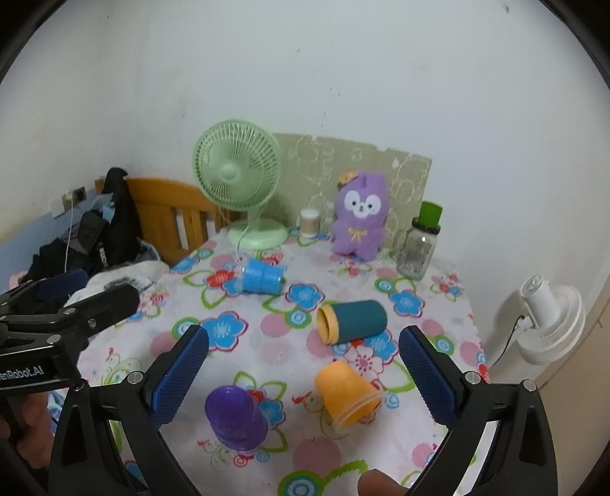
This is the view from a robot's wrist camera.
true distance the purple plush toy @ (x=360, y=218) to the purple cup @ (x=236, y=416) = 49.1 cm
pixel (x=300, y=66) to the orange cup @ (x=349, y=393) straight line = 71.5 cm
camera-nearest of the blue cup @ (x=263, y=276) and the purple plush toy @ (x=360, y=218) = the blue cup
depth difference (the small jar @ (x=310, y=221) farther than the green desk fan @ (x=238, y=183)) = 17.8 cm
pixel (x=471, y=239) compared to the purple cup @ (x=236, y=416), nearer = the purple cup @ (x=236, y=416)
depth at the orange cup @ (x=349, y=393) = 23.3 cm
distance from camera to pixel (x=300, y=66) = 47.1 cm
